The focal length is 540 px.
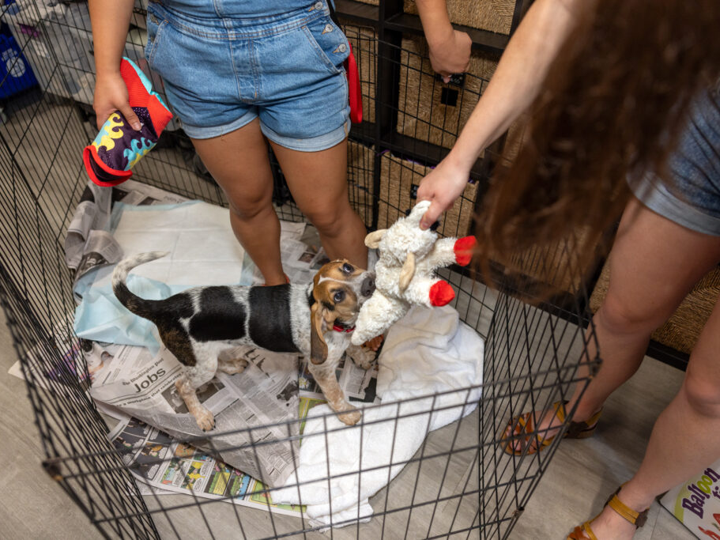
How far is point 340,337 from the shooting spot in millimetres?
1632

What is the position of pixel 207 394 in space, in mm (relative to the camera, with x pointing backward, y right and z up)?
(-1876, -535, -435)

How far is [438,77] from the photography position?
187 cm

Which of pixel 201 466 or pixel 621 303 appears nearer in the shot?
pixel 621 303

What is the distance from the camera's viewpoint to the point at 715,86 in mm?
795

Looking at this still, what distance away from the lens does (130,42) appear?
2.44 m

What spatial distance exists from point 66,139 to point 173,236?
1053mm

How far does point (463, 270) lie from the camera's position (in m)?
2.23

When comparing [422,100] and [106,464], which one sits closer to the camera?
[106,464]

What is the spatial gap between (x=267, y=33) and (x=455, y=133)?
88cm

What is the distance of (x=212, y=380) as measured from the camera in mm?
1899

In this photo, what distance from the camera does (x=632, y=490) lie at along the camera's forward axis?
55.3 inches

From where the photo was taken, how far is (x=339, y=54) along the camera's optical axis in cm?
144

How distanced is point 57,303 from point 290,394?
1.05m

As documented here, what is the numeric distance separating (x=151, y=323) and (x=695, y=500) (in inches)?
72.5

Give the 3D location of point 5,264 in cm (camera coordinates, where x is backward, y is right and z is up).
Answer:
(-174, -116, 2)

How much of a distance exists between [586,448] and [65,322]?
1.86 meters

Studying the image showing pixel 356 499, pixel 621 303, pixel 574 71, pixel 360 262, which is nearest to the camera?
pixel 574 71

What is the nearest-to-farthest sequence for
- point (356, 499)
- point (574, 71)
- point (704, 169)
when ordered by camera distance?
point (574, 71) < point (704, 169) < point (356, 499)

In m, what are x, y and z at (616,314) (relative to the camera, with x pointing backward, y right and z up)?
(-1.26, 0.59, -0.10)

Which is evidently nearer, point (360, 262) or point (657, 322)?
point (657, 322)

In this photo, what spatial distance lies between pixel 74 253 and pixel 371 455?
4.95 feet

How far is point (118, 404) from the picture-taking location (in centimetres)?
177
